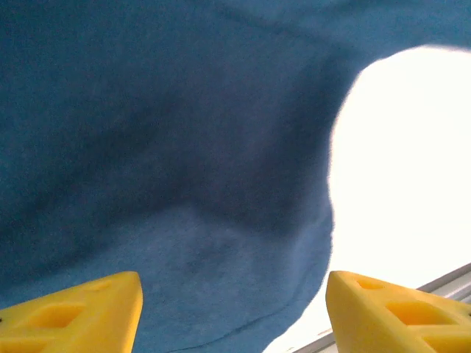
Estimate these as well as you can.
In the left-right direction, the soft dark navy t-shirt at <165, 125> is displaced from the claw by 0.024 meters to the left.
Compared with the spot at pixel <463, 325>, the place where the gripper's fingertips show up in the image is higher.
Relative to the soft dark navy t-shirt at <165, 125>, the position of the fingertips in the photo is lower.
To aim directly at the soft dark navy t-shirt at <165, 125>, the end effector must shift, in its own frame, up.
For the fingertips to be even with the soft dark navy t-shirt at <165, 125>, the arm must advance 0.031 meters.
